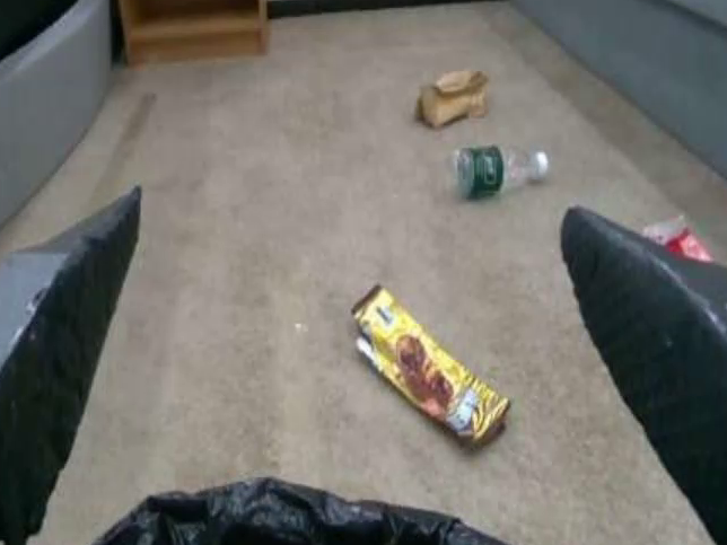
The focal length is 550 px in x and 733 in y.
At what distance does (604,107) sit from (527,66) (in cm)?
25.4

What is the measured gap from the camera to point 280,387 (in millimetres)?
643

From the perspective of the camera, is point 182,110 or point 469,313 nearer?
point 469,313

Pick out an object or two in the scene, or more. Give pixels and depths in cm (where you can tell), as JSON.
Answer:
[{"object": "crumpled brown paper bag", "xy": [452, 96], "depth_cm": 116.4}, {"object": "crinkled black bag", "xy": [296, 534]}, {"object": "gold-brown wrapper", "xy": [431, 379], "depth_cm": 64.1}, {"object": "green label", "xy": [496, 167], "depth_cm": 91.5}]

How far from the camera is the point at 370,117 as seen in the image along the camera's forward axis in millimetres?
1192

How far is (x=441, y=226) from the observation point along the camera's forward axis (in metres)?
0.884

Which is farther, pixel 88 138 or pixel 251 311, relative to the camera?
pixel 88 138

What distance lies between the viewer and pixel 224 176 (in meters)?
1.004

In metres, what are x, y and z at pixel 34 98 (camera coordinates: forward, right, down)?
(0.941, -0.603, -0.238)

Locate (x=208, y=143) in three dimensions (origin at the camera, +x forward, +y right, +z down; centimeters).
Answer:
(110.9, -32.1, -20.0)

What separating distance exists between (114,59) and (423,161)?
952 millimetres

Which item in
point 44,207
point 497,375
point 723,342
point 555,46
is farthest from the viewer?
point 555,46

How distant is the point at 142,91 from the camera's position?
1329 mm

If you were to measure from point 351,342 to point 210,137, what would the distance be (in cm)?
60.4

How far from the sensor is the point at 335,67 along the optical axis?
4.674ft

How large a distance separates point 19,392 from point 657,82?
4.085 feet

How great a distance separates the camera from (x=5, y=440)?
8.0 centimetres

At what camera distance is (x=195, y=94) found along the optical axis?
51.61 inches
